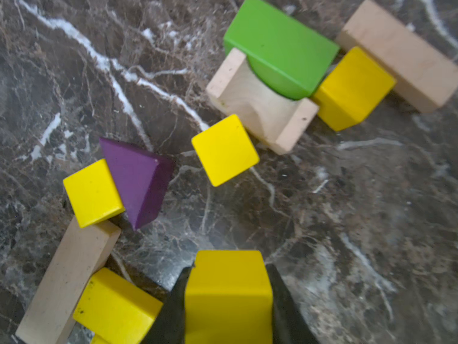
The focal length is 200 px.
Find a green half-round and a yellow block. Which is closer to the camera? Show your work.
Green half-round: pixel (278, 46), depth ~ 11.6 cm
Yellow block: pixel (228, 294), depth ~ 7.1 cm
Depths: 7.1 < 11.6
Closer: yellow block
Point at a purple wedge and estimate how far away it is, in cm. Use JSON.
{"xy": [141, 182], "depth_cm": 12.0}
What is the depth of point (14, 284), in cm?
15.5
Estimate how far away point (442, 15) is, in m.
0.138
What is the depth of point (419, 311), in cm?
13.2
